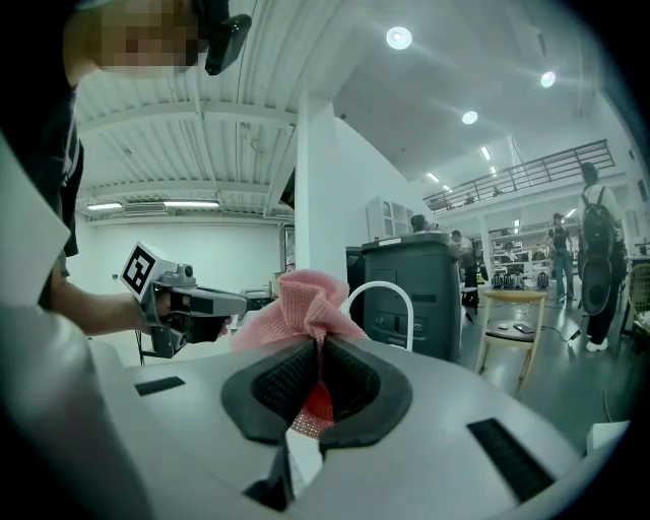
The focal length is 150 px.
Pixel (269, 157) and the scrubber at (300, 306): distance? -> The segment joining pixel (269, 157) and the scrubber at (300, 306) has a length of 2.67 meters.
Give me the range from the camera to the scrubber at (300, 306). -> The image puts the scrubber at (300, 306) at a depth of 0.11 meters.
Check the photo: how much farther is pixel (255, 250) than pixel (188, 302)? -> The extra depth of pixel (255, 250) over pixel (188, 302) is 3.58 meters.
Compared with pixel (269, 157), is pixel (202, 197) closer to the camera? Yes or no? -> no
Work out how far pixel (248, 197) is from the camera's viewpoint. -> Pixel (248, 197) sits 3.01 meters from the camera.
